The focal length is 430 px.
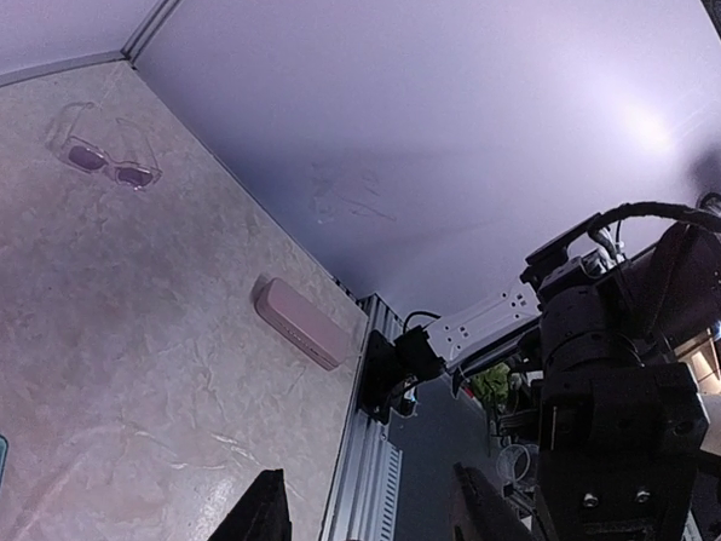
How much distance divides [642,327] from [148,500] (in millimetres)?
417

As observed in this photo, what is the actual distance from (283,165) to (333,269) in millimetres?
245

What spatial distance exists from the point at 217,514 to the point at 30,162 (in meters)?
0.46

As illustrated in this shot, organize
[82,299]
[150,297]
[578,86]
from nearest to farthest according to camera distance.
[82,299]
[150,297]
[578,86]

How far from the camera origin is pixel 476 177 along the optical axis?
0.77m

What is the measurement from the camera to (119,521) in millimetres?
291

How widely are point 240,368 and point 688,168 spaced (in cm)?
90.0

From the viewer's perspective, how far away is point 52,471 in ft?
0.88

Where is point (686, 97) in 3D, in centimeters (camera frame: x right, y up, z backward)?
(62.7, 33.6, -60.8)

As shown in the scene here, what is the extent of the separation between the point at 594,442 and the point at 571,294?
12.0 centimetres

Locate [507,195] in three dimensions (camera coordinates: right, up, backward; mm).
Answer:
(280, 144, -776)

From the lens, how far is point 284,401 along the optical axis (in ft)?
1.80

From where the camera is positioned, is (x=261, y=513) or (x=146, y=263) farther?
(x=146, y=263)

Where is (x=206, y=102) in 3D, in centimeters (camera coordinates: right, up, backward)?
(-30.4, 33.2, -76.3)

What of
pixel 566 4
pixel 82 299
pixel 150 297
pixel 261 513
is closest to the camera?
pixel 261 513

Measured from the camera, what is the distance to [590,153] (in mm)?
706

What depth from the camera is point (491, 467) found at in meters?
0.89

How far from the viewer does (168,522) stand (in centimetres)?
32.8

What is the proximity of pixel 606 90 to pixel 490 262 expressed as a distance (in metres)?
0.42

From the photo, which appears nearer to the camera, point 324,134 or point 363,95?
point 363,95

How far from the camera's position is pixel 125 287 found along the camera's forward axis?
44.3 cm

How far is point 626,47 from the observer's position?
0.59m

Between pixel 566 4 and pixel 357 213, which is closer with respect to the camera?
pixel 566 4
